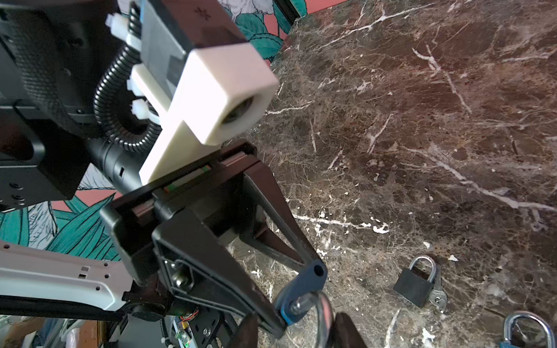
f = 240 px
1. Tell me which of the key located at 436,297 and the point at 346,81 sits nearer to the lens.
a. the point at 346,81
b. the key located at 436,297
b. the key located at 436,297
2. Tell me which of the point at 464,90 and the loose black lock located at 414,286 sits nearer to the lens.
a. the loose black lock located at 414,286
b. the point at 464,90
a. the loose black lock located at 414,286
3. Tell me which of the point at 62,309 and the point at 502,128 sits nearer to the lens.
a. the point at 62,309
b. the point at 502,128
b. the point at 502,128
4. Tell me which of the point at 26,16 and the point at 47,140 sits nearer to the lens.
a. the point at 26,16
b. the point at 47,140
a. the point at 26,16
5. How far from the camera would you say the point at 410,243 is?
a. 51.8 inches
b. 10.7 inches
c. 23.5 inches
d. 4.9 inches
b. 10.7 inches
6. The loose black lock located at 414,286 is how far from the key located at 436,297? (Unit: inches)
0.9 inches.
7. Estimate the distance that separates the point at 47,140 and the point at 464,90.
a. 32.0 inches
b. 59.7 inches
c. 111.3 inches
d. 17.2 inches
d. 17.2 inches
